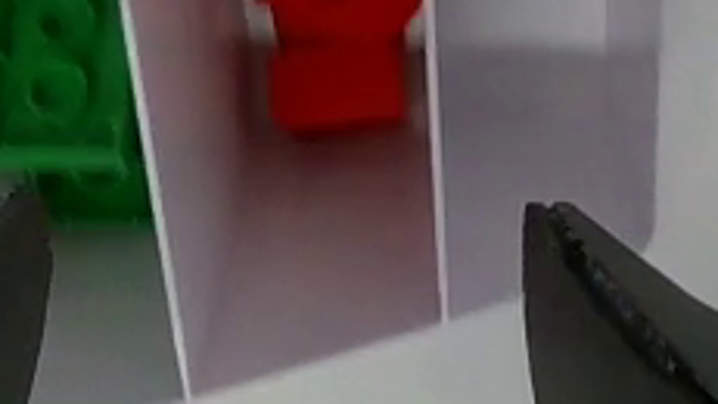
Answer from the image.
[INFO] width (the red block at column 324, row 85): 22 millimeters
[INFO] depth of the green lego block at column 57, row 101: 258 millimeters
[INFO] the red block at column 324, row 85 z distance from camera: 293 millimeters
